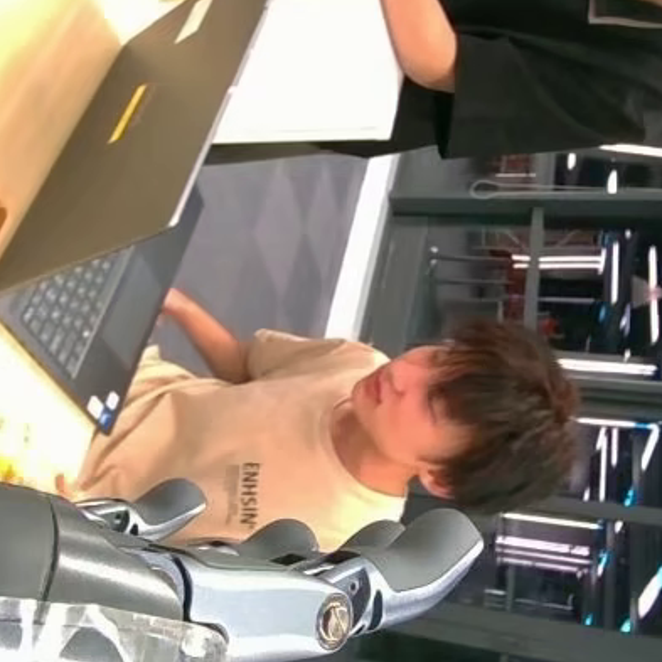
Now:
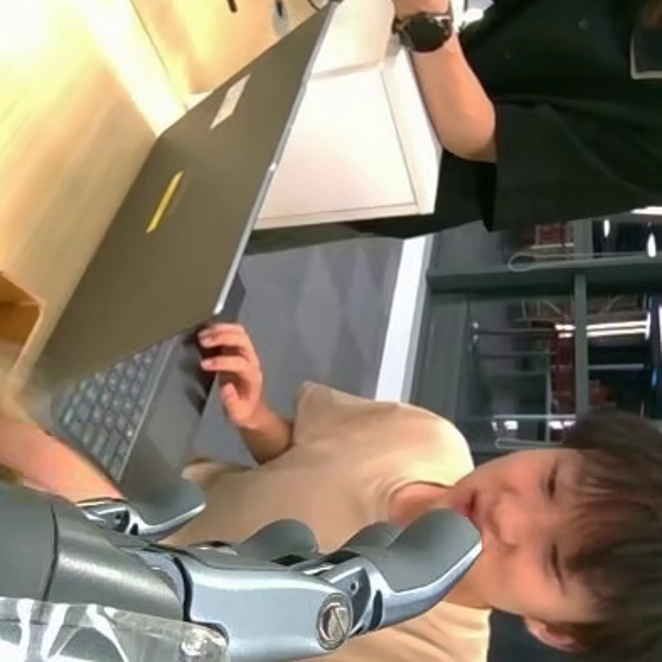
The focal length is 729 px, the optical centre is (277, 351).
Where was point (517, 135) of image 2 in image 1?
[476, 67]
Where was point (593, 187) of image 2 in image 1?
[543, 124]
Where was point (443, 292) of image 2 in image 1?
[405, 214]
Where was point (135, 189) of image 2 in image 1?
[100, 98]
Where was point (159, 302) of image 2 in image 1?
[119, 211]
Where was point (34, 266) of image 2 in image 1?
[0, 170]
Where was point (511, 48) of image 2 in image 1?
out of view
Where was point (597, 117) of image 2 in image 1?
[553, 55]
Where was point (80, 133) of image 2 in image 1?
[46, 38]
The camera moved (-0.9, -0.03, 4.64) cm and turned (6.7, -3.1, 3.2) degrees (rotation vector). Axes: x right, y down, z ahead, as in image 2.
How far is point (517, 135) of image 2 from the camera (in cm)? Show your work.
Match in image 1: (476, 67)
Lens distortion: small
Without the rotation = (476, 67) rotated by (-6.7, 3.1, -3.2) degrees = (497, 146)
Parallax in x = 497 - 517 = -20 px
Pixels from centre = 497 - 277 = 220 px
Depth = (focal length * move right - pixels from centre * move ahead) / parallax = (729 * (-0.9) - 220 * 4.64) / (-20) = (-656.1 - 1020.8) / (-20) = -1676.9 / (-20) = 83.8 cm
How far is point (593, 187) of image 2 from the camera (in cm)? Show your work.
Match in image 1: (543, 124)
Lens distortion: small
Without the rotation = (543, 124) rotated by (-6.7, 3.1, -3.2) degrees = (569, 196)
Parallax in x = 569 - 593 = -24 px
Pixels from centre = 569 - 277 = 292 px
Depth = (focal length * move right - pixels from centre * move ahead) / parallax = (729 * (-0.9) - 292 * 4.64) / (-24) = (-656.1 - 1354.88) / (-24) = -2010.98 / (-24) = 83.8 cm
